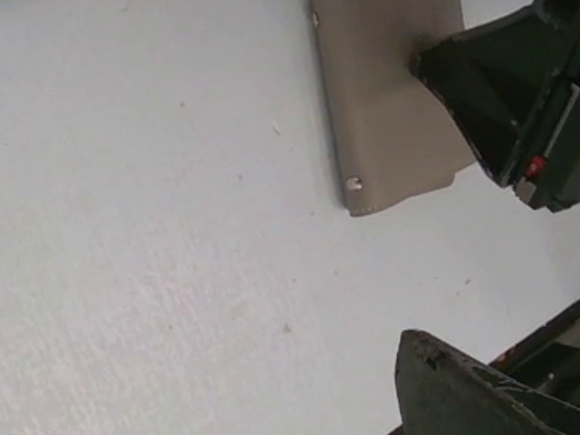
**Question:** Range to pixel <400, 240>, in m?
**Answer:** 0.370

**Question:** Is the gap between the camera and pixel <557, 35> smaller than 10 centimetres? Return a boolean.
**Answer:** false

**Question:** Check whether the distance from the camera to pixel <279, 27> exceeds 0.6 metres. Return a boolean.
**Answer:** false

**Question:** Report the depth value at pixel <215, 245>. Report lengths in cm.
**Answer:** 30.7

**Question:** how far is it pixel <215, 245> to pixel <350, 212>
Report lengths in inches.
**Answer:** 2.8

